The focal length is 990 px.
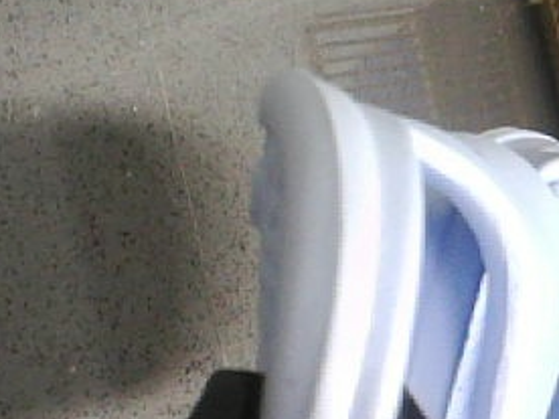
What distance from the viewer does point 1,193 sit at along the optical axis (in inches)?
13.68

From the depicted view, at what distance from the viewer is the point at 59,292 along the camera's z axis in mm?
362

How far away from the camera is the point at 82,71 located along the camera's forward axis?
0.410 m

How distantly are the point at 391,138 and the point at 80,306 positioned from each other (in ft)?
0.878

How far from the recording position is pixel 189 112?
485mm

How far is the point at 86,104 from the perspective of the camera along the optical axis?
40.7 cm

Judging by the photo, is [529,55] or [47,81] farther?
[529,55]

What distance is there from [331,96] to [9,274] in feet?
0.790

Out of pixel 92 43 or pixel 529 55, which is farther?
pixel 529 55

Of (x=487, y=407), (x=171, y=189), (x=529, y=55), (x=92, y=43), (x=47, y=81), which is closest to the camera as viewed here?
(x=487, y=407)

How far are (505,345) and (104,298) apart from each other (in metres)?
0.245

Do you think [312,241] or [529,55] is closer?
[312,241]

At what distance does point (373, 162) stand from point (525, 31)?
1.457m

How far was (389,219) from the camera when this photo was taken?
0.112 metres

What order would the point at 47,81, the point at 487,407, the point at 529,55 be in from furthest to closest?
the point at 529,55
the point at 47,81
the point at 487,407

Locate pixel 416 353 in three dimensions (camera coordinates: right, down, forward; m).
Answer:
(0.025, 0.026, 0.179)

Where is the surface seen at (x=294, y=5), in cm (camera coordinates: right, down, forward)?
(1.0, -13.3, 64.6)

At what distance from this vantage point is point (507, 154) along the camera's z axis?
165mm

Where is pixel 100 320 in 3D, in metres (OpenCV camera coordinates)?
(-0.068, 0.042, 0.380)

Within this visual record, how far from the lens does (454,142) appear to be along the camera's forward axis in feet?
0.492

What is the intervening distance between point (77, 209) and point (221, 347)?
0.110 m

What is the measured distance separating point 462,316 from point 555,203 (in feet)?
0.084

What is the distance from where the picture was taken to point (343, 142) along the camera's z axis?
116mm
